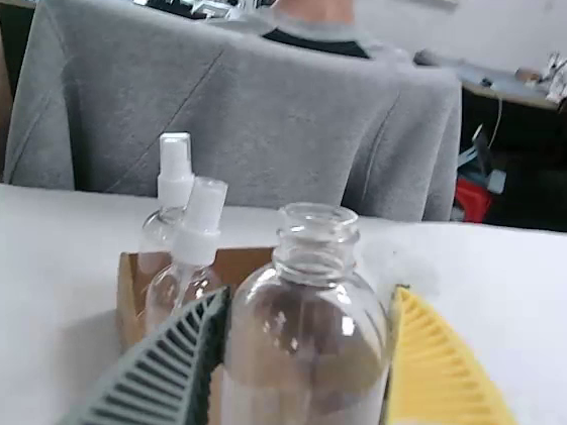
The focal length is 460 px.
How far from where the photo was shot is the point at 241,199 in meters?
0.516

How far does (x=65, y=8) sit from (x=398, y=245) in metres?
0.428

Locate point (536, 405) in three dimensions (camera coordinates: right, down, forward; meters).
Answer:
(0.199, 0.152, 0.363)

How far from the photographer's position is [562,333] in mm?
454

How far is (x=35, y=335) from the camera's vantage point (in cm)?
31.7

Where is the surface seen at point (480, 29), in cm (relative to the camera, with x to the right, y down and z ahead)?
(104.2, -96.7, 240.4)

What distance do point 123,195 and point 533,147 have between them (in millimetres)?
2091

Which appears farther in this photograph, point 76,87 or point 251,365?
point 76,87

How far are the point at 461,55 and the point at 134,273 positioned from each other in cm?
253.0

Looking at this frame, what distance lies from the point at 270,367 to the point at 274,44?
0.410 metres

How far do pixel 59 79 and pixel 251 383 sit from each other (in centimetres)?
45.0

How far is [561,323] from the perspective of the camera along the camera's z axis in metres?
0.468

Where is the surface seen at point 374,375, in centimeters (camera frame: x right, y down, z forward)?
(2.1, 3.8, 10.6)

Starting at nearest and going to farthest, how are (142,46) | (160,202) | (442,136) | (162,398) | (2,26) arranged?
(162,398) → (160,202) → (142,46) → (442,136) → (2,26)

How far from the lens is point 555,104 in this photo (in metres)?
2.016

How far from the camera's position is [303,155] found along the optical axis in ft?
1.650

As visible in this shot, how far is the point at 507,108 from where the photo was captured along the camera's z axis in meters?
2.004

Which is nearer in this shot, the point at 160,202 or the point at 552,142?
the point at 160,202

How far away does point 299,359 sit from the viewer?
10.3 cm

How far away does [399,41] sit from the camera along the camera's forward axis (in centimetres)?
236.0

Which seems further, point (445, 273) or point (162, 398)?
point (445, 273)

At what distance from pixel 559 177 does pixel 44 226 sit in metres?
1.802

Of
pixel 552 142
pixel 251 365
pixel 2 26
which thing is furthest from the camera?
pixel 552 142
